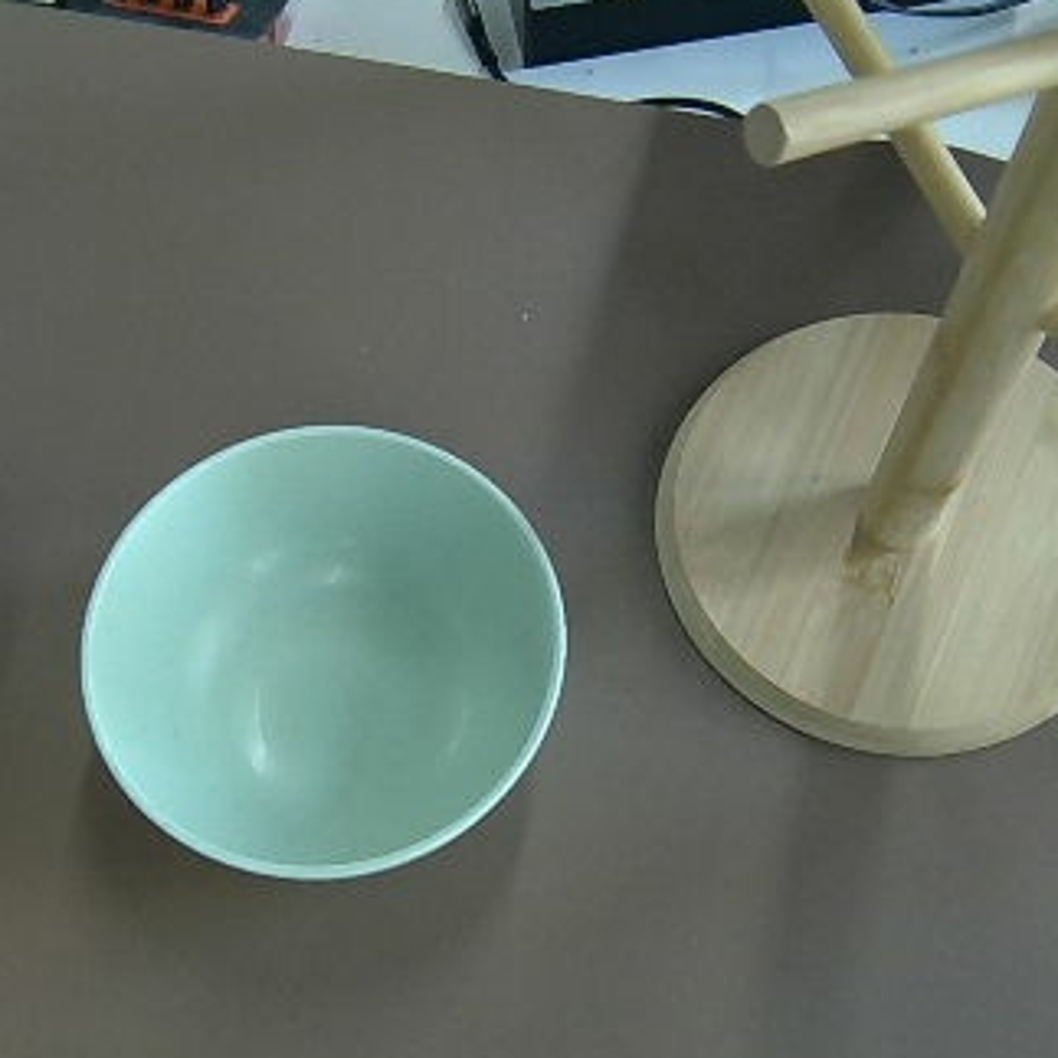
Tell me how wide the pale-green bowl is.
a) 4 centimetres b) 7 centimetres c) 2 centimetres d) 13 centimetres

d)

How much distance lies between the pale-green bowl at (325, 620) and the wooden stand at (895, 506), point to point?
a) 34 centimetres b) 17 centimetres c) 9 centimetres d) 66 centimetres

b)

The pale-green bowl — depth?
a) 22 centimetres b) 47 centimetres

b)

